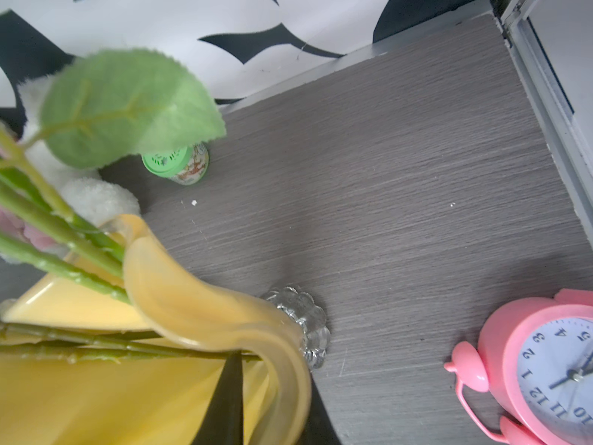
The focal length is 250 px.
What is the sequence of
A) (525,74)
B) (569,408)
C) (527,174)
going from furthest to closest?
(525,74) → (527,174) → (569,408)

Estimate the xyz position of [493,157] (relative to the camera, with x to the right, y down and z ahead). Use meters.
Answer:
(0.202, -0.062, 0.273)

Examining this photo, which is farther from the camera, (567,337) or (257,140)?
(257,140)

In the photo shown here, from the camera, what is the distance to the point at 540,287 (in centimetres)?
24.5

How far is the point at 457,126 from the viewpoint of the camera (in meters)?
0.286

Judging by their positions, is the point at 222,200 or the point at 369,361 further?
the point at 222,200

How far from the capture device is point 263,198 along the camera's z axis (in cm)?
31.9

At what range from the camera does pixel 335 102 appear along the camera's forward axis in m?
0.322

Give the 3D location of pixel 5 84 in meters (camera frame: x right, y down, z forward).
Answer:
(-0.327, -0.144, 0.259)

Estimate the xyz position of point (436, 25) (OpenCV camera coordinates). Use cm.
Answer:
(16.6, -21.9, 31.2)

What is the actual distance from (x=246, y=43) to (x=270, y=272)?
25.1 cm

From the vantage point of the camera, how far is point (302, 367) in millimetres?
79

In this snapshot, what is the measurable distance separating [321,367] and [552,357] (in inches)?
7.55

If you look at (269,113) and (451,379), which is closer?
(451,379)

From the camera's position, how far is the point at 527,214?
258mm

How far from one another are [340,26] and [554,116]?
0.252 m

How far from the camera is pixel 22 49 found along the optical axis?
234 mm

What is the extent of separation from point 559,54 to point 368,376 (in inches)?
15.02

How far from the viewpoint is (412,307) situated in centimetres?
26.3

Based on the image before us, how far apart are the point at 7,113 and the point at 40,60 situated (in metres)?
0.107

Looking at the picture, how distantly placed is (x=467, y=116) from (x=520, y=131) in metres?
0.050

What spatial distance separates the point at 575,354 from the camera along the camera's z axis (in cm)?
21.0

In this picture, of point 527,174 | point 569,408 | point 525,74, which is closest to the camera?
point 569,408
